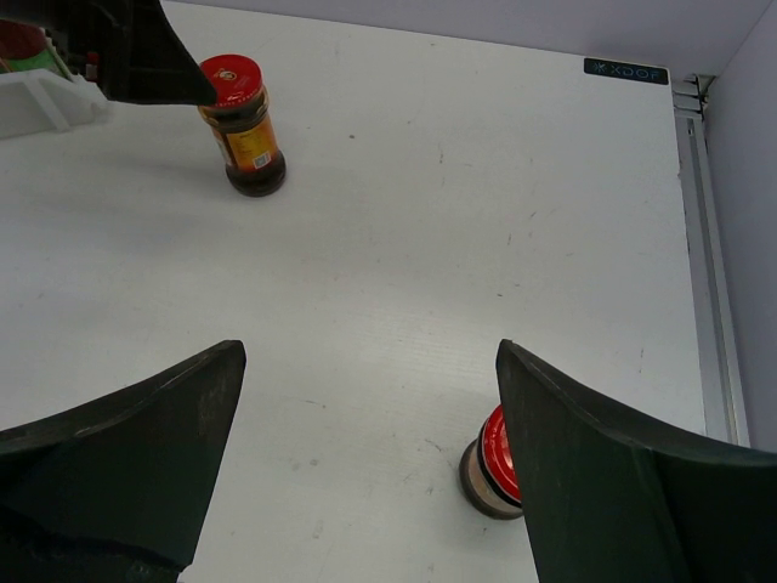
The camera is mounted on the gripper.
From the end effector fingertips to the jar at x=238, y=118 it is 365 millimetres.
